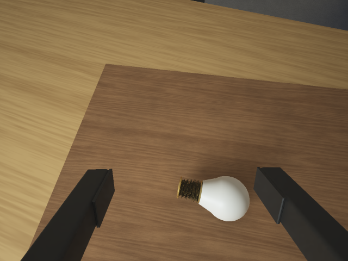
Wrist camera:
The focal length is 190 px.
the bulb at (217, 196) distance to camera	20 cm
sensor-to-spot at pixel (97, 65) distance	34 cm
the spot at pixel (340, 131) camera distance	28 cm
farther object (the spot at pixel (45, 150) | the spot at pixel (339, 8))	the spot at pixel (339, 8)
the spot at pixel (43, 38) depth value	38 cm
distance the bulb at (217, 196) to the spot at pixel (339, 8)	262 cm
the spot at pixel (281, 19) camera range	39 cm
